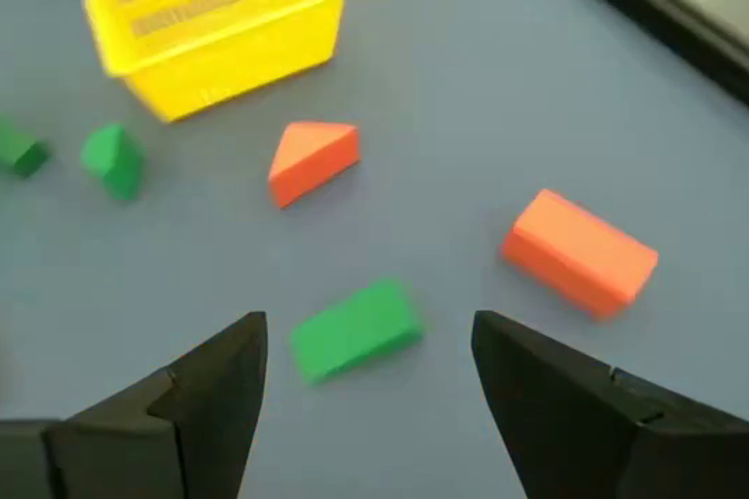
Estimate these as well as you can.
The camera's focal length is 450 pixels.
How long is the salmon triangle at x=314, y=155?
5.7 cm.
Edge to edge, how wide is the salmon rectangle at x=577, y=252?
3.9 cm.
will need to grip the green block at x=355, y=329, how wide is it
3.1 cm.
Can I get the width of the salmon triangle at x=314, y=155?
3.9 cm.
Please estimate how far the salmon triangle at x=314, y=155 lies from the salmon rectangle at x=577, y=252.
14.1 cm.
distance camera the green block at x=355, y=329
21.6 cm.
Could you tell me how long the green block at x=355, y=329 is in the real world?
6.4 cm.
